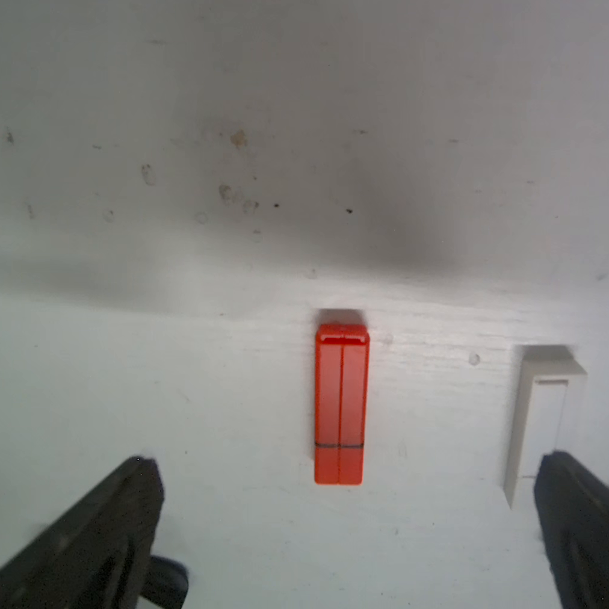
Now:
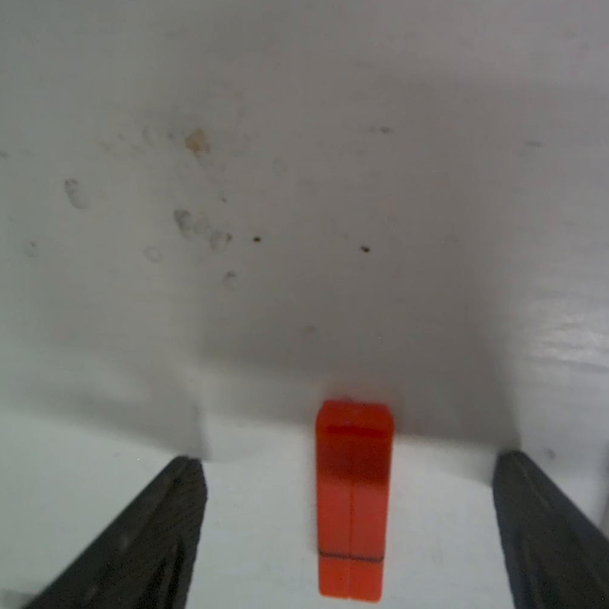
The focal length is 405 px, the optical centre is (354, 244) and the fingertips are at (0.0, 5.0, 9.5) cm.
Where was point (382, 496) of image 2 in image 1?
[363, 396]
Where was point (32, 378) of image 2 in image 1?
[97, 319]
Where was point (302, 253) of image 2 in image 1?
[307, 215]
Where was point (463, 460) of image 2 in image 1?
[419, 364]
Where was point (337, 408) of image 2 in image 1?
[331, 329]
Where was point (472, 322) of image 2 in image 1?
[421, 261]
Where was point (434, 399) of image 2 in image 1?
[398, 318]
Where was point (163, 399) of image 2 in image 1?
[201, 331]
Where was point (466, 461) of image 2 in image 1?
[421, 365]
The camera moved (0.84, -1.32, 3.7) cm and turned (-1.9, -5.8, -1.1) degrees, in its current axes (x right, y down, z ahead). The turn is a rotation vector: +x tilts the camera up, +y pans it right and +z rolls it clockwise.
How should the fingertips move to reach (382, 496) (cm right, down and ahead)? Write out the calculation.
Same point in image 1: (363, 396)
Lens distortion: small
Without the rotation = (363, 396) rotated by (1.9, 5.8, 1.1) degrees = (401, 382)
Parallax in y = 382 - 496 = -114 px
Pixels from centre = 382 - 244 = 138 px
Depth = (focal length * move down - pixels from centre * move ahead) / parallax = (405 * (-1.32) - 138 * 3.7) / (-114) = (-534.6 - 510.6) / (-114) = -1045.2 / (-114) = 9.2 cm
Right of the camera: about 0.7 cm
Down from the camera: about 5.4 cm
Offset = (right, down, depth) - fingertips = (0.7, 5.4, 9.2) - (0.0, 5.0, 9.5) = (0.7, 0.4, -0.3) cm
Between the fingers? yes
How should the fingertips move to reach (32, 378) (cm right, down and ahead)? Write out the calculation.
Same point in image 1: (97, 319)
Lens distortion: small
Without the rotation = (97, 319) rotated by (1.9, 5.8, 1.1) degrees = (151, 297)
Parallax in x = 151 - 32 = 119 px
Pixels from centre = 151 - 354 = -203 px
Depth = (focal length * move right - pixels from centre * move ahead) / parallax = (405 * 0.84 - (-203) * 3.7) / 119 = (340.2 - (-751.1)) / 119 = 1091.3 / 119 = 9.2 cm
Right of the camera: about -7.3 cm
Down from the camera: about 2.8 cm
Offset = (right, down, depth) - fingertips = (-7.3, 2.8, 9.2) - (0.0, 5.0, 9.5) = (-7.3, -2.2, -0.3) cm
Between the fingers? no
